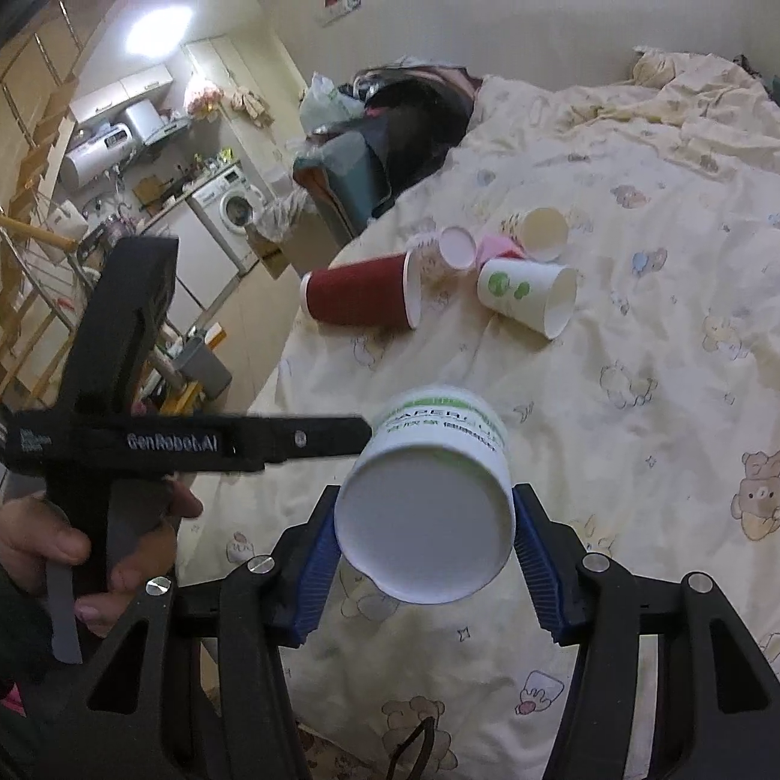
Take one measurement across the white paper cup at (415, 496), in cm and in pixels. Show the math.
Physical span ≈ 4.9 cm
Edge pixels: (335, 504), (511, 487)
Span in pixels = √((511 − 335)² + (504 − 487)²) = 177 px
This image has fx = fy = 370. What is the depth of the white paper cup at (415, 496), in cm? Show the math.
Depth = focal length × physical span ÷ span in pixels = 370 × 4.9 ÷ 177 = 10.2 cm
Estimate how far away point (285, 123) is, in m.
2.51
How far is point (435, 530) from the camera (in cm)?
9.7
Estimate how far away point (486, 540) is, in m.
0.10
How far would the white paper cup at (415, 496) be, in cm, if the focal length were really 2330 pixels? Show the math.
Depth = focal length × physical span ÷ span in pixels = 2330 × 4.9 ÷ 177 = 64.5 cm
